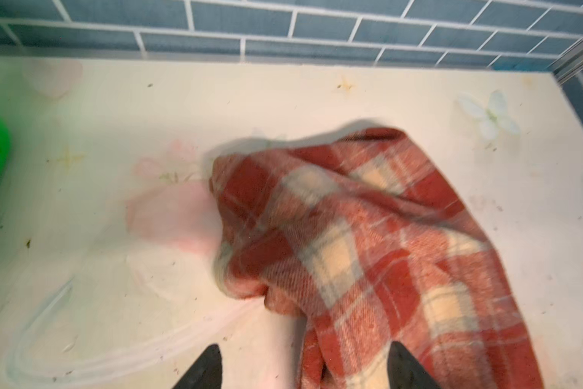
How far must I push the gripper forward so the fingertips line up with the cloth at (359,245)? 0.094 metres in the pointing direction.
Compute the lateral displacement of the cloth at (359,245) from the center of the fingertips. That's 0.044 metres right.
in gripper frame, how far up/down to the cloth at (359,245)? Go 0.022 metres down.
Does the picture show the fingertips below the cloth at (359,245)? Yes.
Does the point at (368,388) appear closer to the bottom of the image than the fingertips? Yes.
